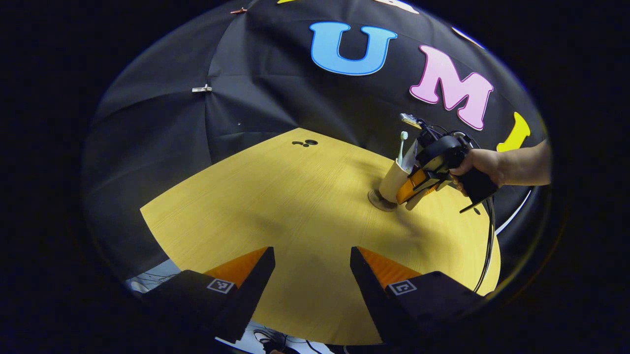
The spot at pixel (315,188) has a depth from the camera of 38.0 centimetres.
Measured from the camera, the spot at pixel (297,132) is 67.6 centimetres away.
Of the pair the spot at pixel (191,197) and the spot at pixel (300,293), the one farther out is the spot at pixel (191,197).
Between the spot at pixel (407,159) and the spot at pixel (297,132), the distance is 50.6 centimetres.
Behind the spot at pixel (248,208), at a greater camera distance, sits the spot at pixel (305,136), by 37.4 centimetres.
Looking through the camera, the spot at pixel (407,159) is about 30.5 centimetres away.
